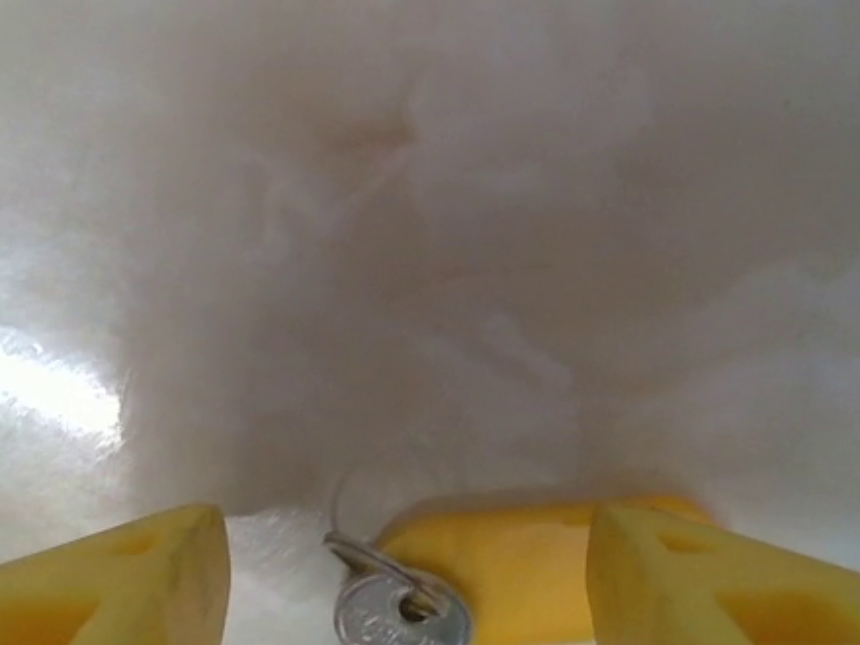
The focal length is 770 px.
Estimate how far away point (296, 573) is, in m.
0.103
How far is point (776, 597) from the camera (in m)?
0.070
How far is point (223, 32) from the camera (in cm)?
8.3
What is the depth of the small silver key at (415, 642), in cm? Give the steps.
Real span: about 1.7 cm
Edges: (343, 642), (468, 642)
Span in pixels = 468 - 343 = 125 px
Depth = focal length * real span / span in pixels = 770 * 1.7 / 125 = 10.5 cm
